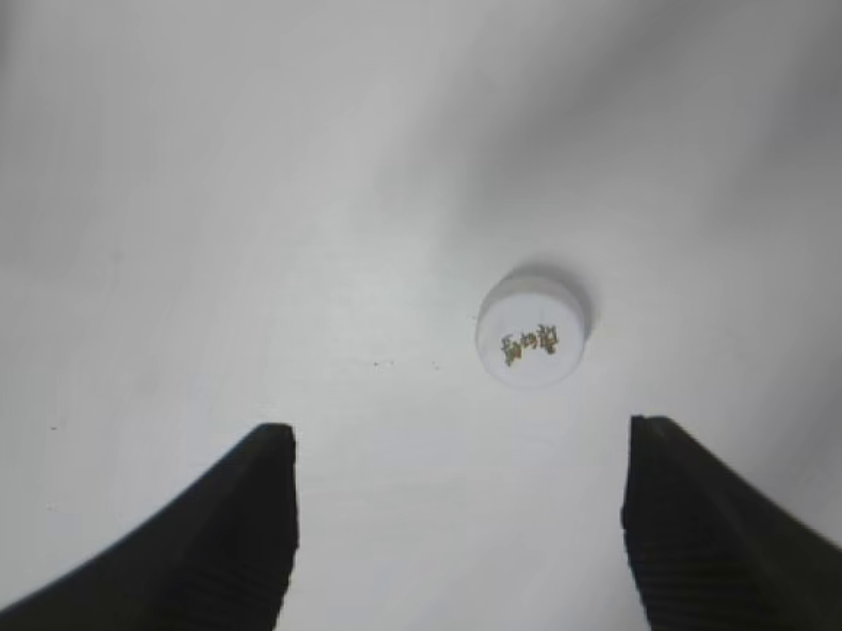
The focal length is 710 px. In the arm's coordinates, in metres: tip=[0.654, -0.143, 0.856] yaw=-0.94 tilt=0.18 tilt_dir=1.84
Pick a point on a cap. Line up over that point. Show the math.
Cap: pixel (530, 337)
Where the gripper would land: (494, 352)
Error right in the image ~ 0.008 m
Error up in the image ~ 0.004 m
Image right, in the arm's axes = (cos(yaw), sin(yaw)) = (cos(-0.94), sin(-0.94)) = (0.590, -0.808)
Image up, in the arm's axes = (-sin(yaw), cos(yaw)) = (0.808, 0.590)
Move = error right * image right + error up * image up = 0.008 * (0.590, -0.808) + 0.004 * (0.808, 0.590) = (0.008, -0.004) m
Target = tip + move = (0.654, -0.143) + (0.008, -0.004) = (0.662, -0.147) m
Distance to move = sqrt(0.008**2 + (-0.004)**2) = 0.009 m
Lined up already (within 0.02 m)? 0.009 < 0.02, so yes
